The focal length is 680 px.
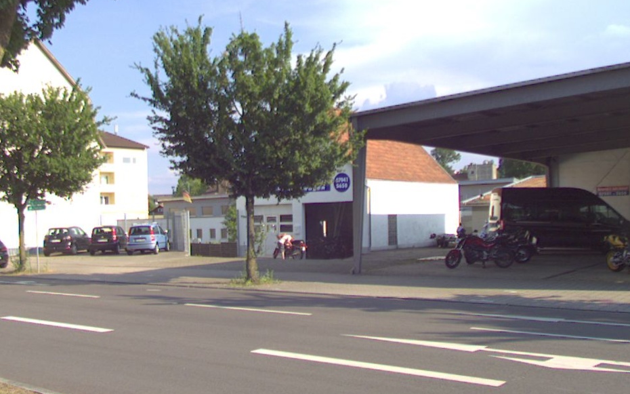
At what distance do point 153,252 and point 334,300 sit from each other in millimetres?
20154

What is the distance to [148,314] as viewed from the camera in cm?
1241

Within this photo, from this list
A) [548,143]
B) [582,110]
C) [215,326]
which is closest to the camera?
[215,326]

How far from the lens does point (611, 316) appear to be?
1214 cm

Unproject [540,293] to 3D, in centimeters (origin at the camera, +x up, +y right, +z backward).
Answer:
(-208, 486, -1543)

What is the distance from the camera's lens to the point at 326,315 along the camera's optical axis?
12310 mm

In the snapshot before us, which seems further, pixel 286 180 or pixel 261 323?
pixel 286 180

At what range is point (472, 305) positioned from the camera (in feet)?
45.5

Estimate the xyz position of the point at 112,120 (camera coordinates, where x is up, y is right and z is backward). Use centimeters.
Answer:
(297, -807, -2627)

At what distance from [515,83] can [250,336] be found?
11589 mm

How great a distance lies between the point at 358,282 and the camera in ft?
62.8

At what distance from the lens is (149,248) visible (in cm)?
3297

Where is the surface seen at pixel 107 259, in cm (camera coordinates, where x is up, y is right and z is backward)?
(-307, -1049, -3304)

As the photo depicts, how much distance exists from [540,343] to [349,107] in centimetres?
1102

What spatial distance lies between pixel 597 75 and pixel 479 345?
10.8 metres

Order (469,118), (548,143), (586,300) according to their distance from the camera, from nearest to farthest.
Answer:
(586,300) < (469,118) < (548,143)

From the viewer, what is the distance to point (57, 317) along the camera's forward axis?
39.7 ft

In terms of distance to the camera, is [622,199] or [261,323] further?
[622,199]

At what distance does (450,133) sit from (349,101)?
5.08 m

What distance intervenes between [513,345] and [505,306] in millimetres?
4813

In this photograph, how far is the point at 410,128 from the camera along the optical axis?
79.9 ft

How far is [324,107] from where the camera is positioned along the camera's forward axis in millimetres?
17274
